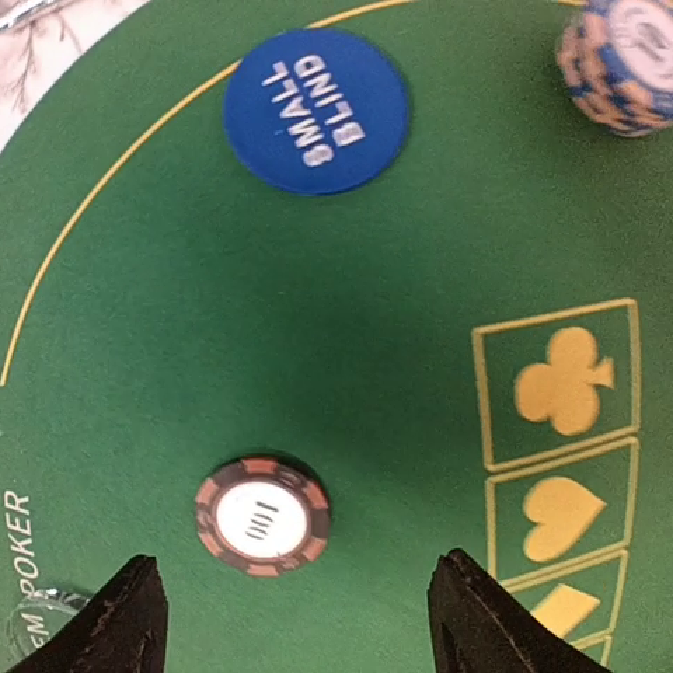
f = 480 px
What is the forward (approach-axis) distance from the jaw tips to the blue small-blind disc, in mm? About 67 mm
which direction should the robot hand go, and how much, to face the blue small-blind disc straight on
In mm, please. Right 5 mm, up 92 mm
